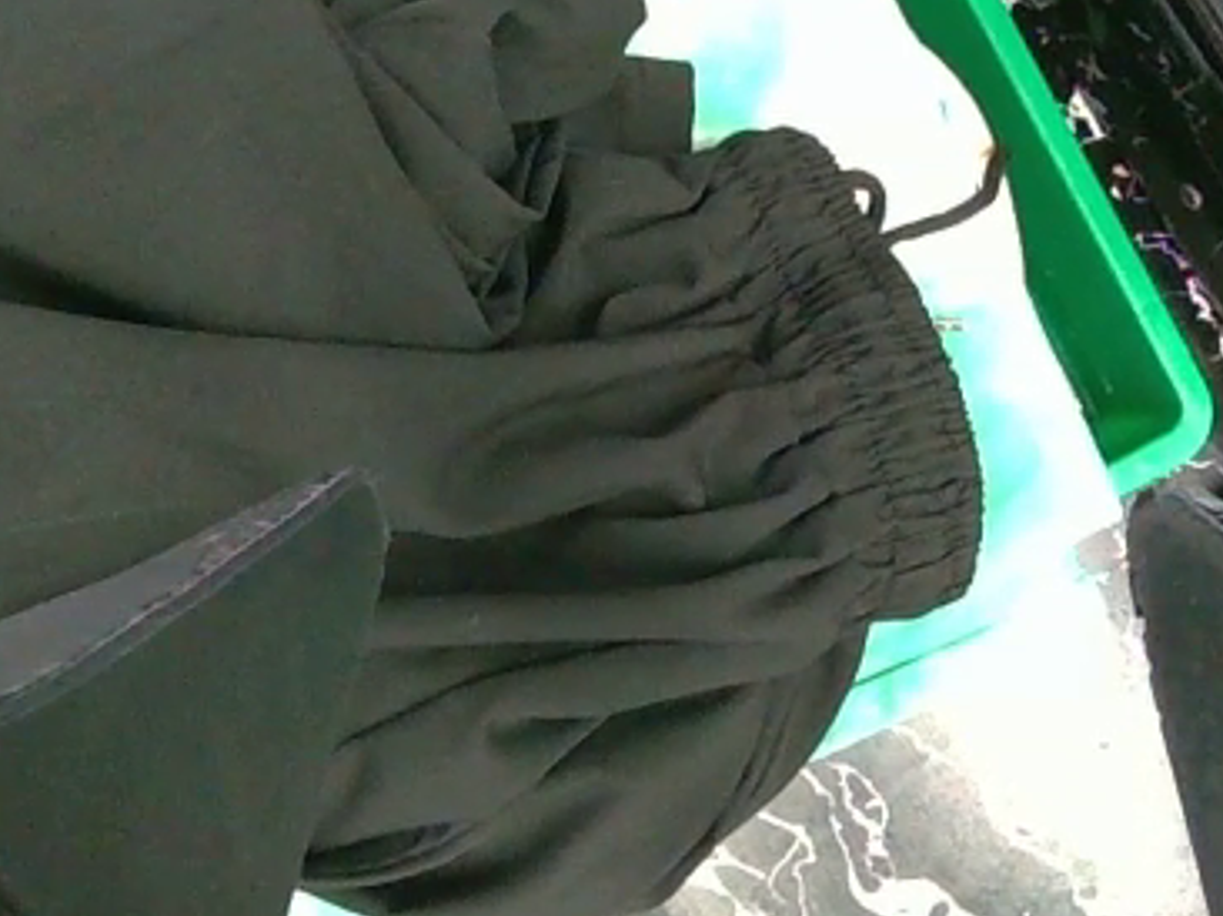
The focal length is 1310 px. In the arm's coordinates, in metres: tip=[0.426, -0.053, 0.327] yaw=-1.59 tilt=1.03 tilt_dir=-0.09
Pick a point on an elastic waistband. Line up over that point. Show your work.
Elastic waistband: at (873, 392)
Going straight down, the gripper lands at: (684, 525)
Error right in the picture ≈ 0.043 m
Error up in the picture ≈ 0.031 m
Picture right, in the arm's axes = (cos(yaw), sin(yaw)) = (cos(-1.59), sin(-1.59)) = (-0.019, -1.000)
Picture up, in the arm's axes = (-sin(yaw), cos(yaw)) = (1.000, -0.019)
Move = error right * picture right + error up * picture up = 0.043 * (-0.019, -1.000) + 0.031 * (1.000, -0.019) = (0.030, -0.044) m
Target = tip + move = (0.426, -0.053) + (0.030, -0.044) = (0.456, -0.097) m
Length of the move = sqrt(0.030^2 + (-0.044)^2) = 0.053 m
Lined up to begin with (within 0.02 m)? 0.053 >= 0.02, so no
